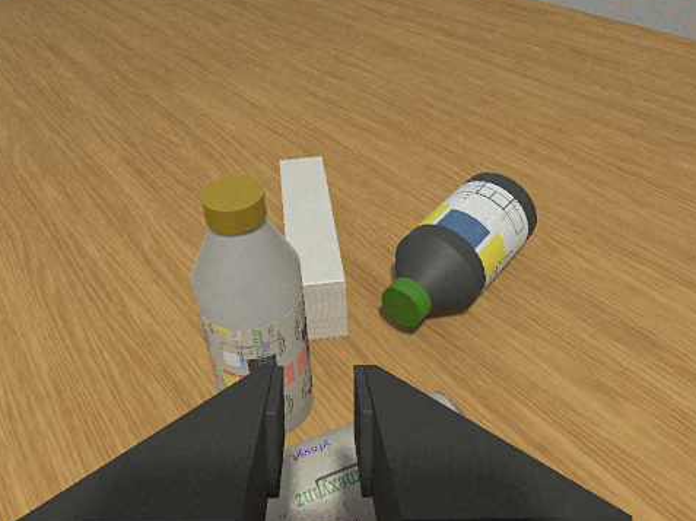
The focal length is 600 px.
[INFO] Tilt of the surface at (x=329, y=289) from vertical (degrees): 1
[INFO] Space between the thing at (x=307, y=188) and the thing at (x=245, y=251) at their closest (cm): 1.9
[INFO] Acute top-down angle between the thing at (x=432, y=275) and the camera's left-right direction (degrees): 52
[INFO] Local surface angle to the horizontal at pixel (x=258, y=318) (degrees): 90
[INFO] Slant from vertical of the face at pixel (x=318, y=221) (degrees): 90
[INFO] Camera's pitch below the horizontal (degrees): 41
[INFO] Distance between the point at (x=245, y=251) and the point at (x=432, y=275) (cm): 15.0
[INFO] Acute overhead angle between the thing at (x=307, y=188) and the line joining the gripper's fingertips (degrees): 85
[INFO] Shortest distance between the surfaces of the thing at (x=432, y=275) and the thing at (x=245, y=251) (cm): 6.2
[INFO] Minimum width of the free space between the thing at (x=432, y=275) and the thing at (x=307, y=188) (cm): 2.3
